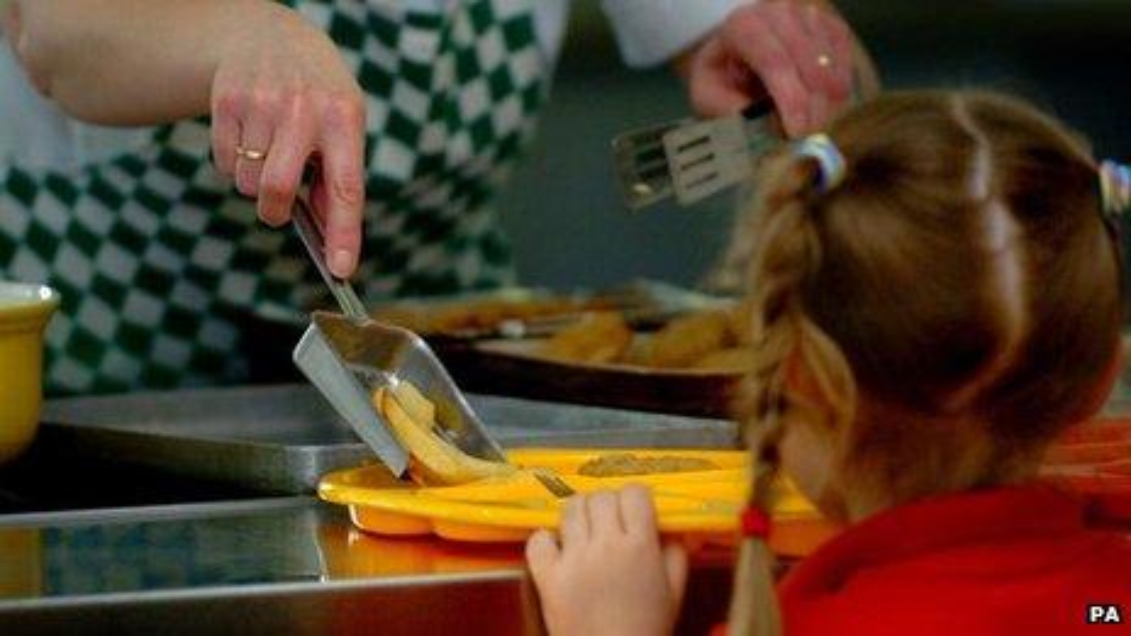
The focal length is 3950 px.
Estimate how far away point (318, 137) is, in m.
2.581
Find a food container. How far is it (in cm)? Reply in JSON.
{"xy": [539, 508], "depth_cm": 234.6}
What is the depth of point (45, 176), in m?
3.268
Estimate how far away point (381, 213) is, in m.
3.284
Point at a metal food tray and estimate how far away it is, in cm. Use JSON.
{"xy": [318, 434], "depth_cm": 284.1}
